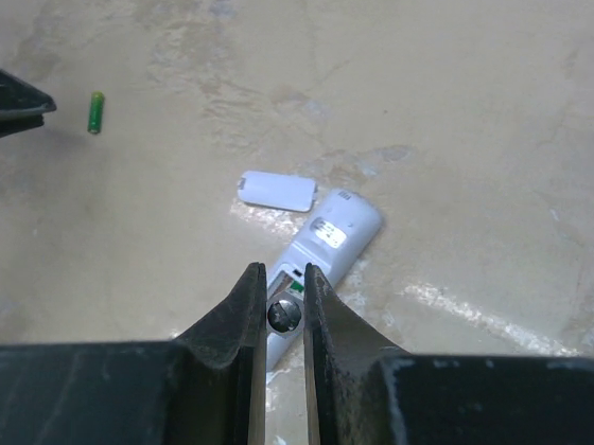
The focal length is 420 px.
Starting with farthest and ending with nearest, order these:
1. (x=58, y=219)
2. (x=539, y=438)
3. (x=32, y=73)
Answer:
(x=32, y=73) → (x=58, y=219) → (x=539, y=438)

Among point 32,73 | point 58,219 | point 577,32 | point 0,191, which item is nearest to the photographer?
point 577,32

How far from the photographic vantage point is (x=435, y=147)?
1.016 feet

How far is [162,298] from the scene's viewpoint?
33.1 cm

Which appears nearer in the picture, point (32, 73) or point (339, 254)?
point (339, 254)

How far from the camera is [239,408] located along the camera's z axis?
61mm

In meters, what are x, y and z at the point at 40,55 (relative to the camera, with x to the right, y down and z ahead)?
(-0.288, -0.188, 0.461)

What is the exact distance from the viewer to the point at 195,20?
41.3 cm

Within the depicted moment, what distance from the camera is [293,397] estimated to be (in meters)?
0.284

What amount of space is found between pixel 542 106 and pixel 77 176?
1.306 ft

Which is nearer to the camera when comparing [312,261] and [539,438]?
[539,438]

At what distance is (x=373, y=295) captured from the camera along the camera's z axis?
11.42 inches

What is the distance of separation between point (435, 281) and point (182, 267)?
0.193 m

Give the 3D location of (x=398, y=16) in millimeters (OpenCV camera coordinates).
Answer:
(86, -174, 352)

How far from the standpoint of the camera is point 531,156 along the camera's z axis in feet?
0.951

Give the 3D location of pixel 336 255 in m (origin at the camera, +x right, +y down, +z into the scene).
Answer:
(0.027, 0.023, 0.285)

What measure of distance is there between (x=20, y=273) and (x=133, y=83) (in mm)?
210

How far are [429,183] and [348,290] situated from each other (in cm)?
9.7

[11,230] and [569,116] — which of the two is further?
[11,230]

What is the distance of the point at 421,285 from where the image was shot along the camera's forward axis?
0.930 feet

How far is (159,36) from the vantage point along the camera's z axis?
1.376 ft

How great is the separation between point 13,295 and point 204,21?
1.034 feet
